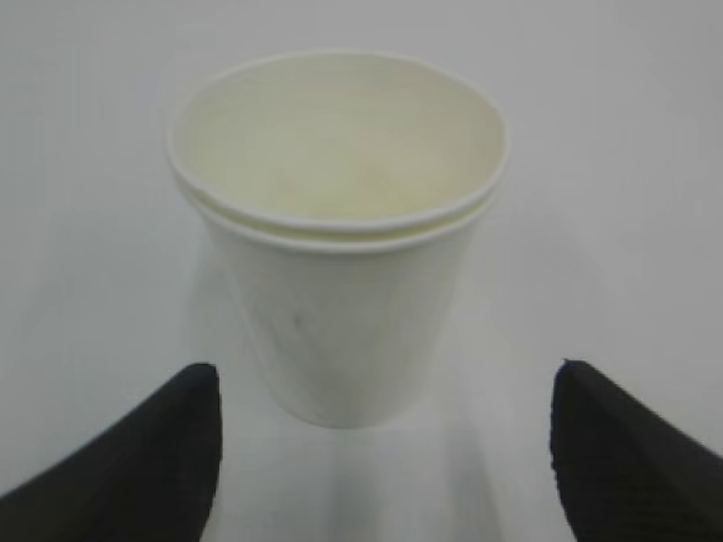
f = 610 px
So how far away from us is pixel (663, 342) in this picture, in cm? 20.3 centimeters, roughly.
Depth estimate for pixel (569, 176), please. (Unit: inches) Pixel (569, 176) sits about 10.4 inches away.
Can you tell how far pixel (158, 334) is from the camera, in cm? Roughly 20.7 centimeters.
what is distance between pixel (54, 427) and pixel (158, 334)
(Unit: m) Around 0.040 meters, point to point.
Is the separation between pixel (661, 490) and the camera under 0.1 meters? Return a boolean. True
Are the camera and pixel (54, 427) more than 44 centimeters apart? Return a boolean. False
